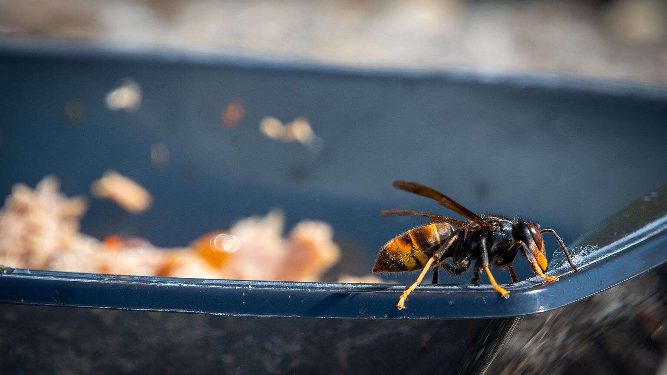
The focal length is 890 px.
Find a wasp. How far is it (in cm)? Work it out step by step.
Position in the image: (463, 245)
Edges: (387, 243), (567, 249)
Span in the image = √((567 - 387)² + (249 - 243)²) = 180 px
Real span ≈ 2.2 cm
Depth = focal length × real span / span in the image = 890 × 2.2 / 180 = 10.9 cm
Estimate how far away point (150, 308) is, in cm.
9.5
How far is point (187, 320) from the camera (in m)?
0.097
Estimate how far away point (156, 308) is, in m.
0.095
